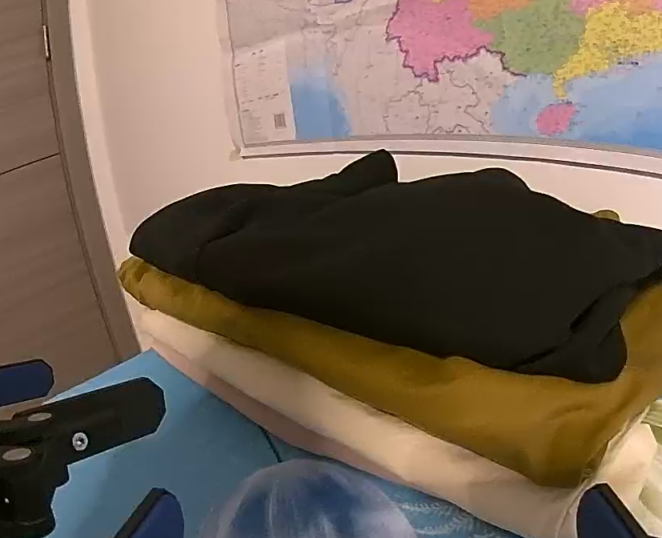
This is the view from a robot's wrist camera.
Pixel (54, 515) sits 10.1 in from the camera.
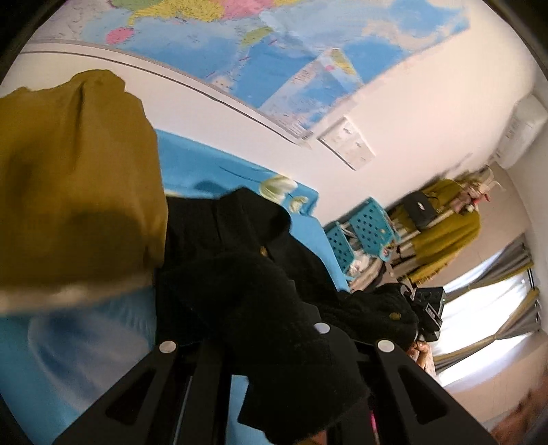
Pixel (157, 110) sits 9.9 in from the camera.
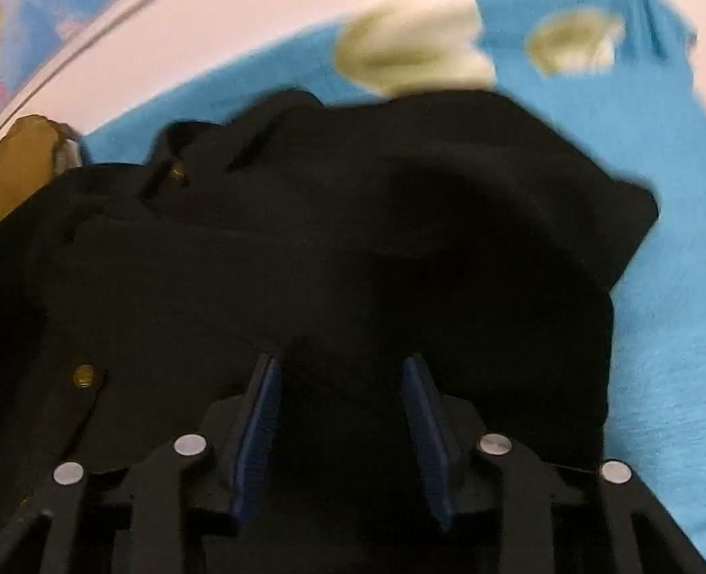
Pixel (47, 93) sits 12.5 in from the camera.
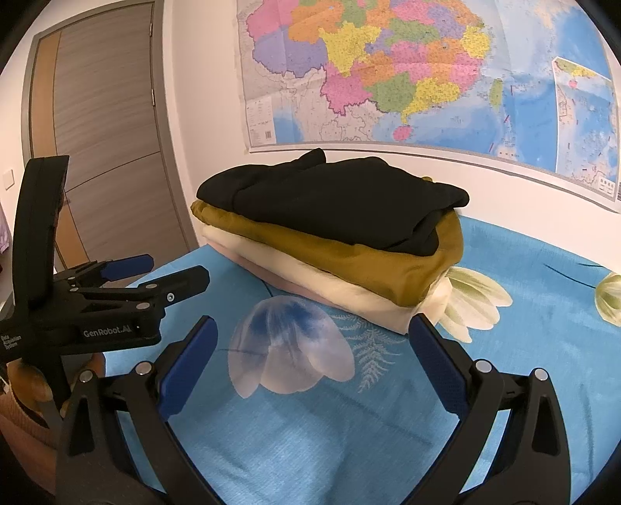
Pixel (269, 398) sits 6.9 in from the camera.
